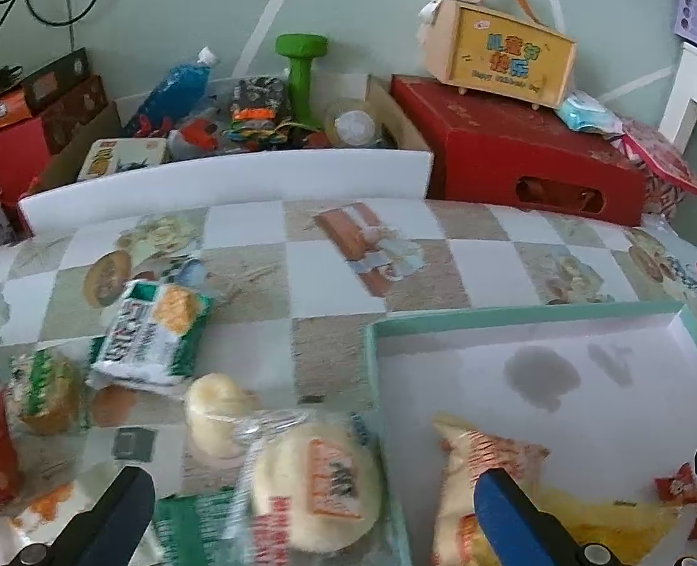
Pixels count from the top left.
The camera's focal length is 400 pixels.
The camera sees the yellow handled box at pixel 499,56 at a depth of 18.4 in.
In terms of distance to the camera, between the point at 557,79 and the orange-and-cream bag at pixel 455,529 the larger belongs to the point at 557,79.
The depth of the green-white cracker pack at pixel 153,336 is 7.7 in.
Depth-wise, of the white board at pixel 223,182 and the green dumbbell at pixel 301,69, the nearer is the white board.
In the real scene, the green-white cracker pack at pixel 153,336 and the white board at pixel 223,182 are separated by 7.0 in, point to point.
